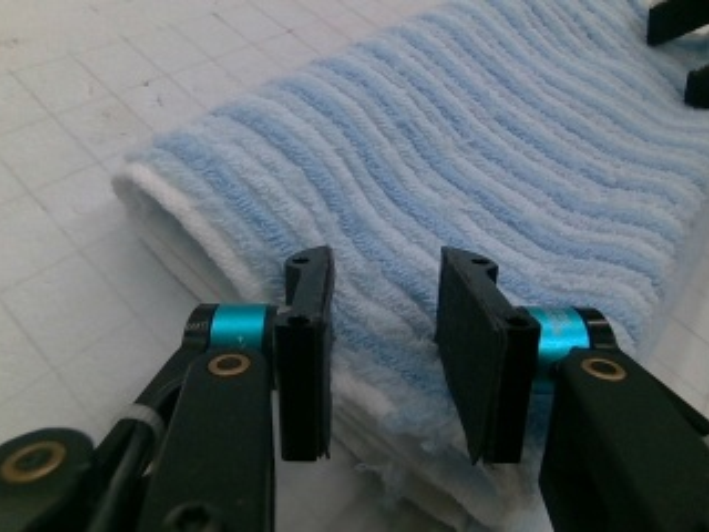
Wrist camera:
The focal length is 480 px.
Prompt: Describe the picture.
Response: A black robot gripper with teal bands is positioned over a folded blue and white striped towel on a white gridded surface.

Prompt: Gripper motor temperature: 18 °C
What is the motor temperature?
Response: The gripper motor temperature is 18 °C.

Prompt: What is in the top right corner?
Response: Black parts, possibly another gripper's tips

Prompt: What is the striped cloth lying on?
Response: The striped cloth is lying on a white surface marked with grid lines.

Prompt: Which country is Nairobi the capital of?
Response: Kenya

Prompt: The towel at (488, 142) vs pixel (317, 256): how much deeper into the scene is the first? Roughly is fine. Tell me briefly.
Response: About 8 cm.

